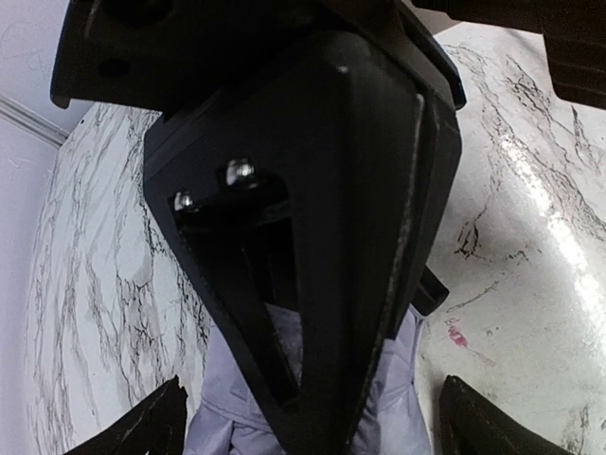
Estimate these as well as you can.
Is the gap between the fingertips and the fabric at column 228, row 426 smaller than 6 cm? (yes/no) yes
